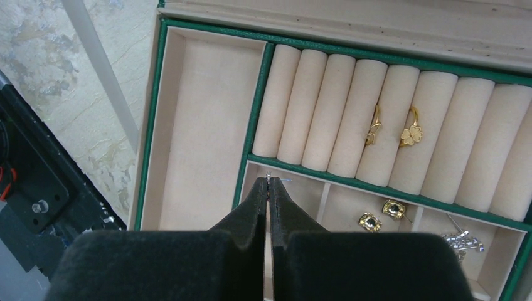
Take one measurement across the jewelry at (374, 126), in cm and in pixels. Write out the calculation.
Actual span ≈ 1.7 cm
Endpoints: (369, 144), (379, 111)
Span in pixels = √((379 - 369)² + (144 - 111)²) = 34 px
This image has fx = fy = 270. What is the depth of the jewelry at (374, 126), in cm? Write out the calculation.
Distance = focal length × actual span / span in pixels = 270 × 1.7 / 34 = 13.5 cm
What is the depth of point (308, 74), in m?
0.146
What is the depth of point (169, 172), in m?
0.190
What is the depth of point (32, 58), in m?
0.258
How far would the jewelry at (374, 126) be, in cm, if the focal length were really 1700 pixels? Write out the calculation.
Distance = focal length × actual span / span in pixels = 1700 × 1.7 / 34 = 85.0 cm
